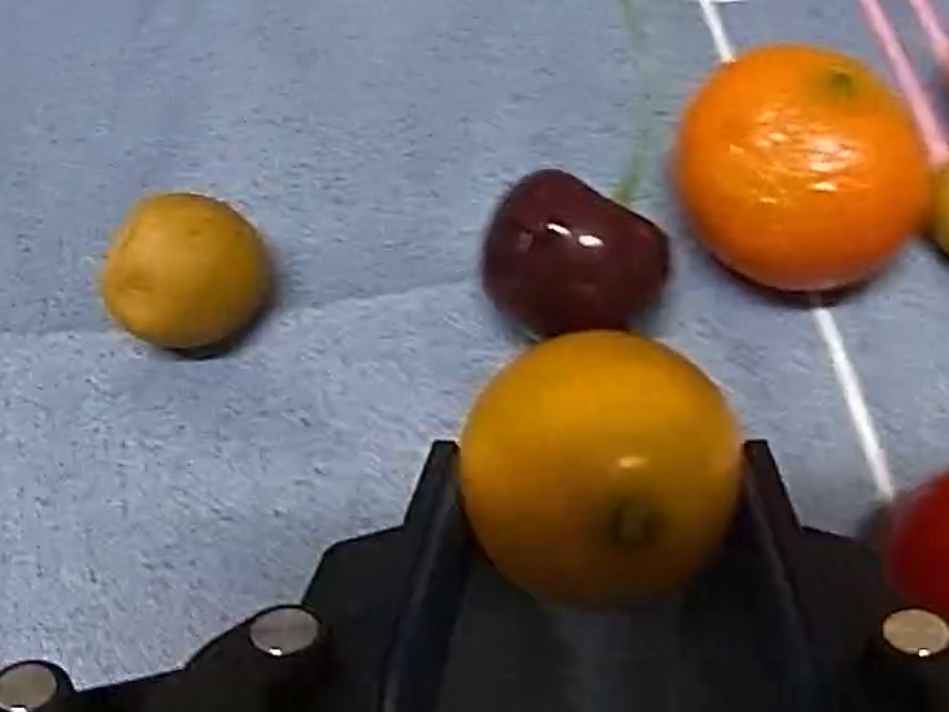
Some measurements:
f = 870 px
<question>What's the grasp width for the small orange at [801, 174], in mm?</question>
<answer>41 mm</answer>
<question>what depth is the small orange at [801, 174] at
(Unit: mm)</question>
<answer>129 mm</answer>
